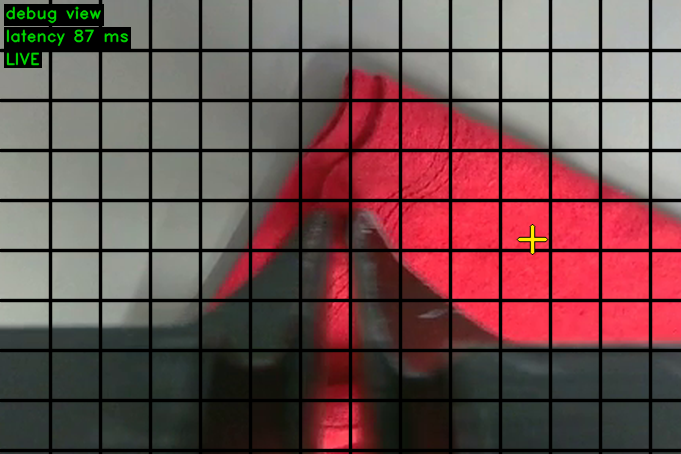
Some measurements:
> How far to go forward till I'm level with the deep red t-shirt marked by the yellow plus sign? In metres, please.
0.006m
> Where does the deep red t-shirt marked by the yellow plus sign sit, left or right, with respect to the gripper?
right
